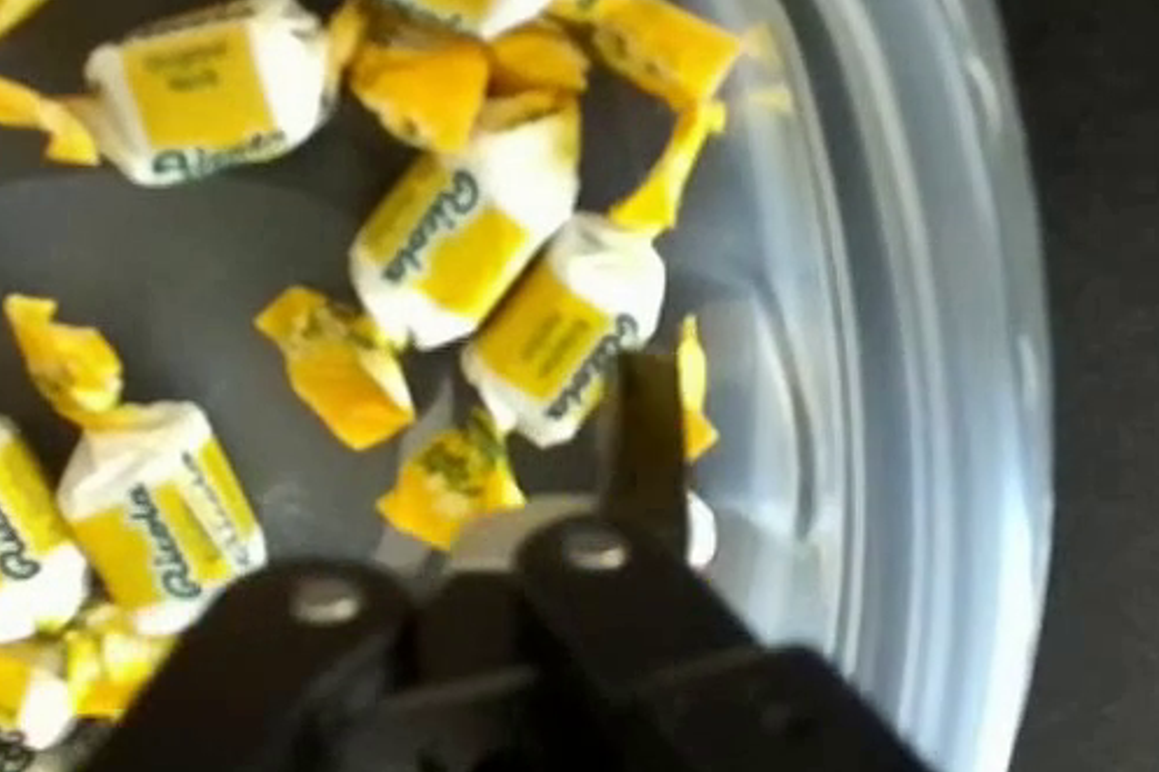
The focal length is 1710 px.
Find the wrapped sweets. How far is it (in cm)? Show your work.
Location: (68, 367)
Edge pixels: (61, 481), (198, 412)
Size in the image = √((198 - 61)² + (481 - 412)²) = 153 px
Real size ≈ 1.6 cm
Depth = focal length · real size / size in the image = 1710 · 1.6 / 153 = 17.9 cm
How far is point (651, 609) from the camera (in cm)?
11.6
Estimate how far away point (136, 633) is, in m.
0.195
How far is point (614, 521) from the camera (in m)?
0.127
